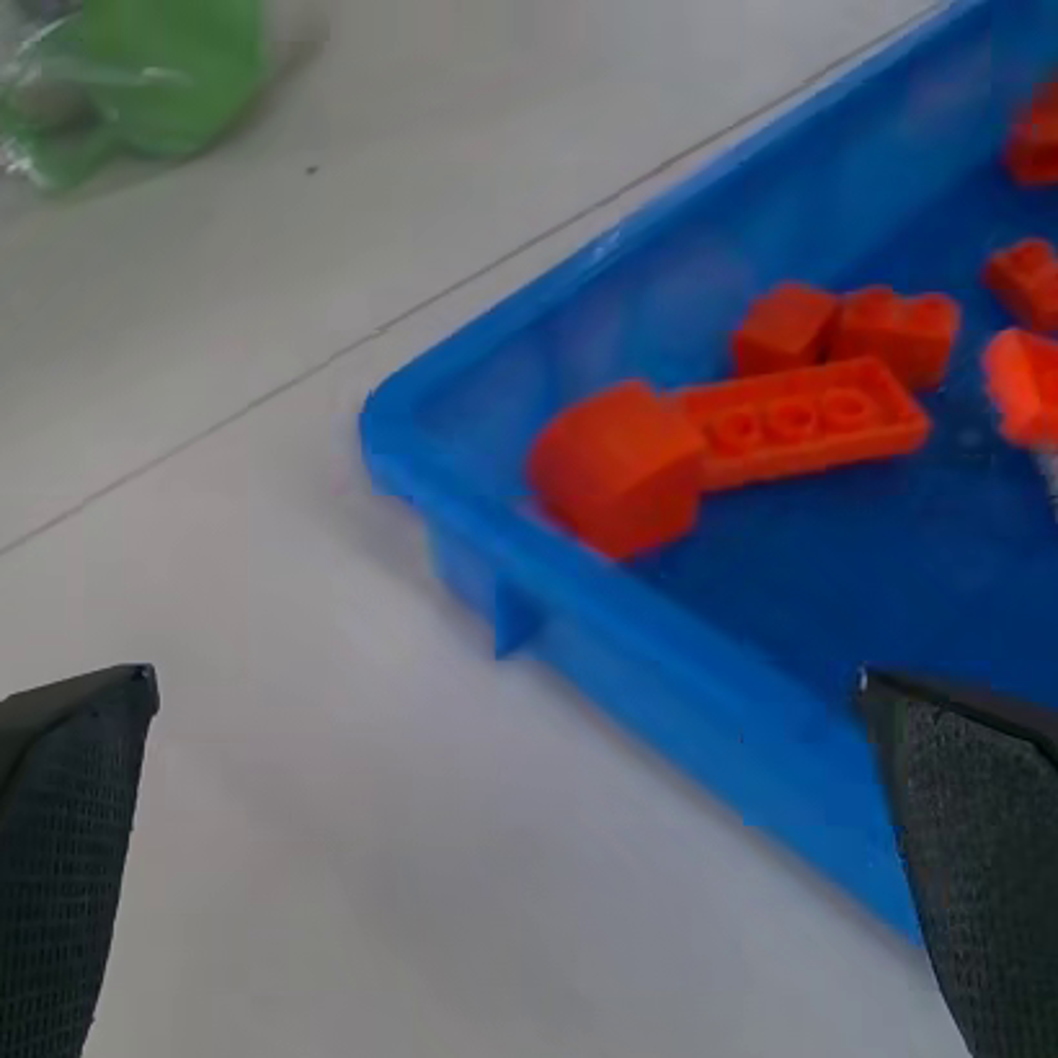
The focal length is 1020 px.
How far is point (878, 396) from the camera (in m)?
0.263
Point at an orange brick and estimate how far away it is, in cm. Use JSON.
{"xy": [886, 323], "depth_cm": 27.2}
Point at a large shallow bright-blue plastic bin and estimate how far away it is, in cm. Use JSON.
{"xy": [726, 646], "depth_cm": 18.1}
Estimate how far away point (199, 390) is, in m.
0.317
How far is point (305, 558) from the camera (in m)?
0.269
